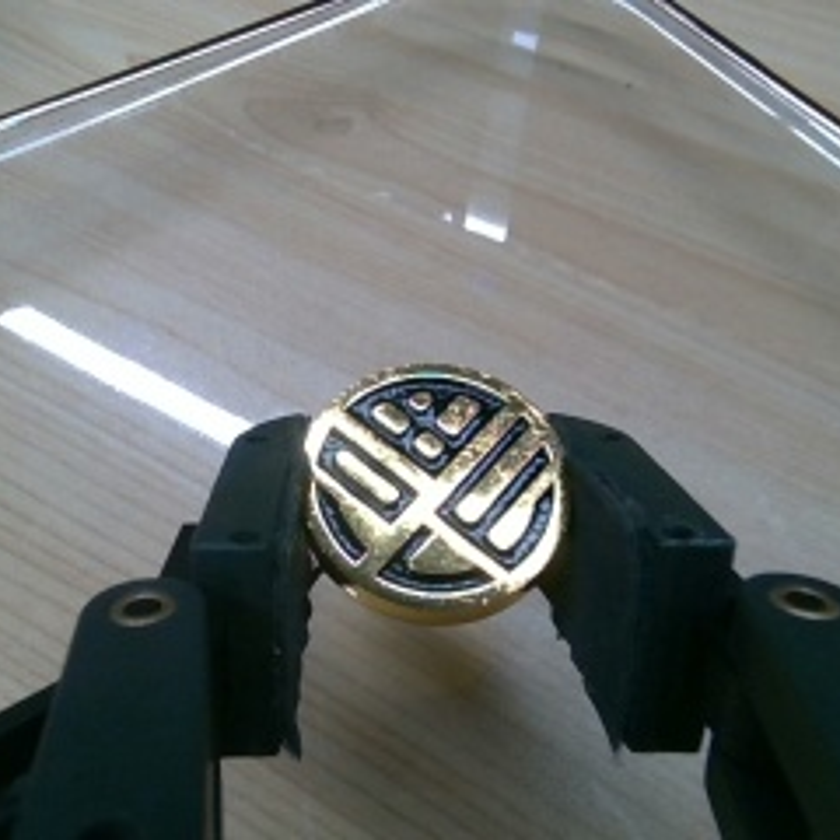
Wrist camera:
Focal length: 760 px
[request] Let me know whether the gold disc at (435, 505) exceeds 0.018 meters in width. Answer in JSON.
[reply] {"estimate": true}
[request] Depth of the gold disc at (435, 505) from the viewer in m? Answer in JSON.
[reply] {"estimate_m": 0.084}
